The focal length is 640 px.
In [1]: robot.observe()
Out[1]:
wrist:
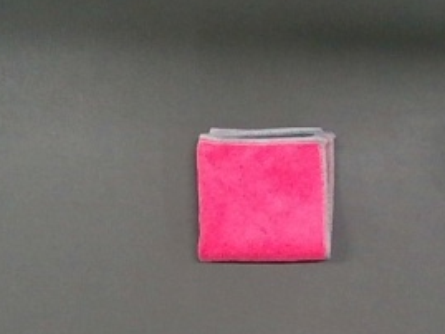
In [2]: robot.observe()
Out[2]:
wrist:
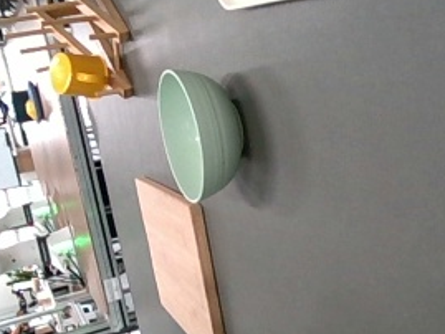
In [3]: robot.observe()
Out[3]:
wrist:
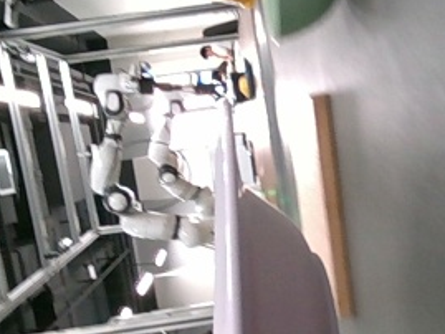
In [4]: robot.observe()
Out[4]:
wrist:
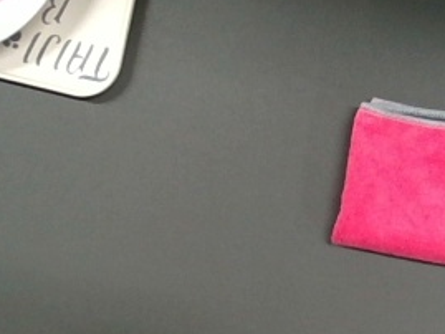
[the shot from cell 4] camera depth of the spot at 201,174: 55.8 centimeters.
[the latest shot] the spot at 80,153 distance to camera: 58.0 centimeters.
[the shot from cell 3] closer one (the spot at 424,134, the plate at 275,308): The plate at 275,308.
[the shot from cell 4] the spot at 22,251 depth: 58.8 centimeters.
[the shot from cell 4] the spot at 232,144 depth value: 55.3 centimeters.
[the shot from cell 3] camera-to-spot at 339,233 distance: 63.2 centimeters.
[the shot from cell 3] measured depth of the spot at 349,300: 64.2 centimeters.
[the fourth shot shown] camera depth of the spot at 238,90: 55.4 centimeters.
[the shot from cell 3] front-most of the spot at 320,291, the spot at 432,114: The spot at 320,291.
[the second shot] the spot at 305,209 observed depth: 53.6 centimeters.
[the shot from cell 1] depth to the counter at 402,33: 59.5 centimeters.
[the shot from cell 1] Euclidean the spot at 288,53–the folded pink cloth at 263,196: 13.6 centimeters.
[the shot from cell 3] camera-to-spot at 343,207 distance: 62.7 centimeters.
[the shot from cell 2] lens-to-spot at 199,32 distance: 69.5 centimeters.
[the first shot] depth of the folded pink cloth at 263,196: 58.4 centimeters.
